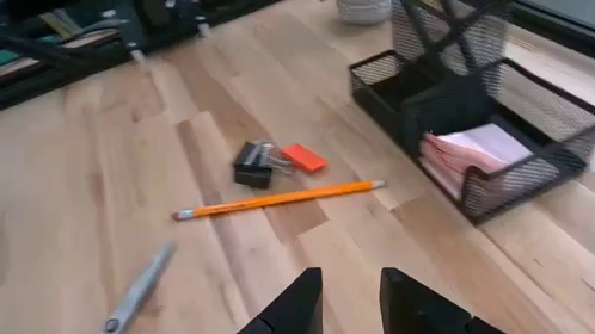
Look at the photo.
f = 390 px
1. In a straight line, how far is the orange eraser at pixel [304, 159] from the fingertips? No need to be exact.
261 mm
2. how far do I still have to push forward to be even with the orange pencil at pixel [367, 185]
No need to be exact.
222 mm
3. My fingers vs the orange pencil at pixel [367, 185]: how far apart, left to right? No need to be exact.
27 mm to the right
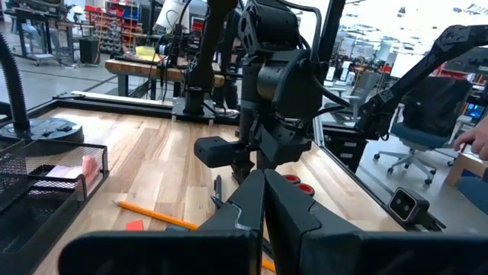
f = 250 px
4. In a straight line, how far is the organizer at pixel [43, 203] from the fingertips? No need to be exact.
340 mm
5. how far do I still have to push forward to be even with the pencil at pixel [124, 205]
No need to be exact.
198 mm
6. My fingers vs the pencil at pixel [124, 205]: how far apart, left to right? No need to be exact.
182 mm to the left
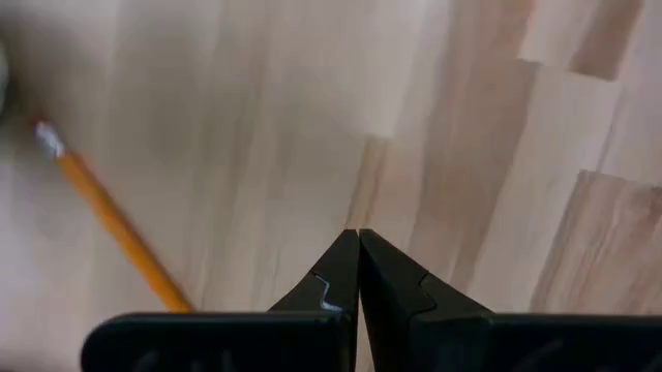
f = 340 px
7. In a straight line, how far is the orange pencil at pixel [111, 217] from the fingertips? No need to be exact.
115 mm
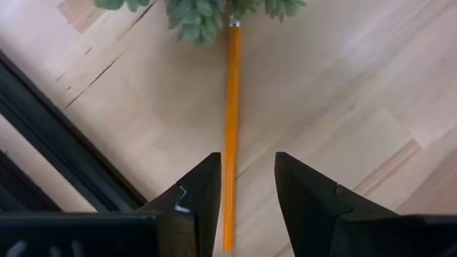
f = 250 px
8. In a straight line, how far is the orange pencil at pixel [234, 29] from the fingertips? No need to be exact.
87 mm
